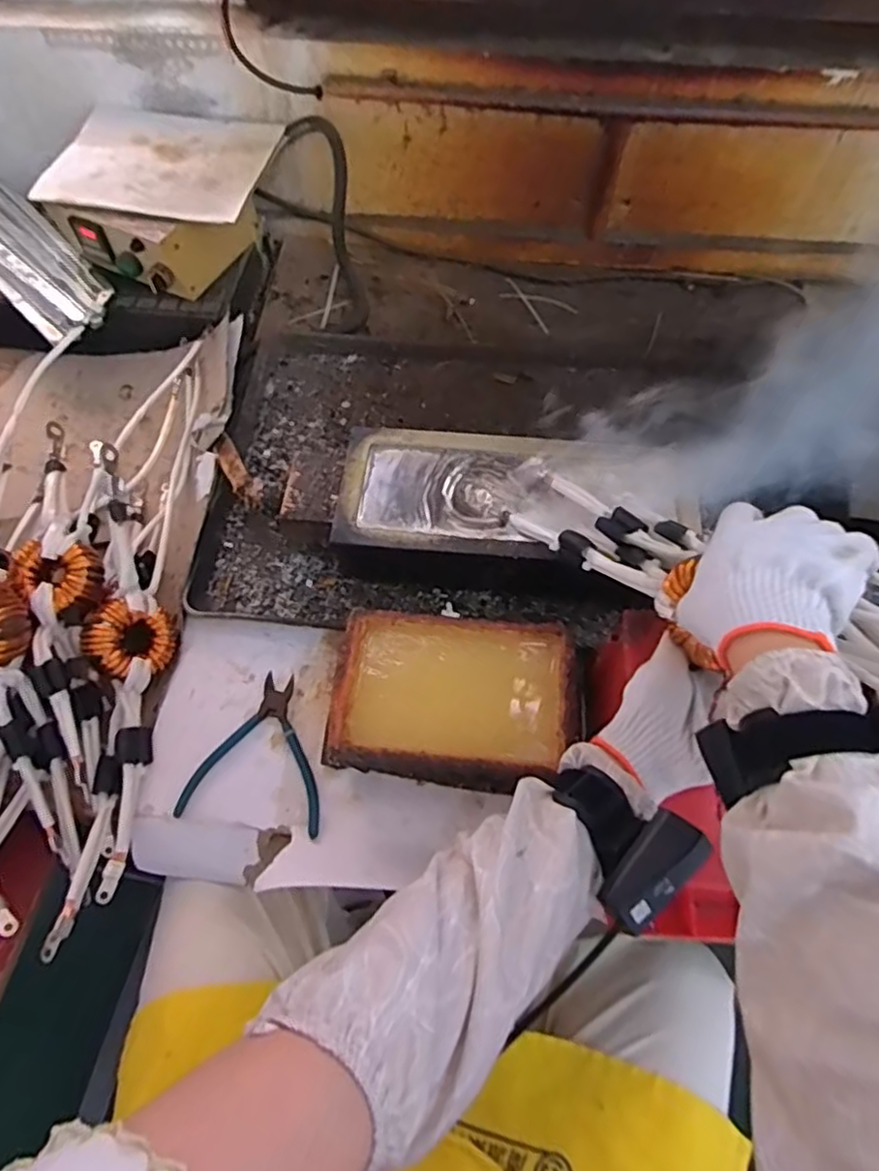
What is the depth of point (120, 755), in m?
0.530
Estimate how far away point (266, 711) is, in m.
0.586
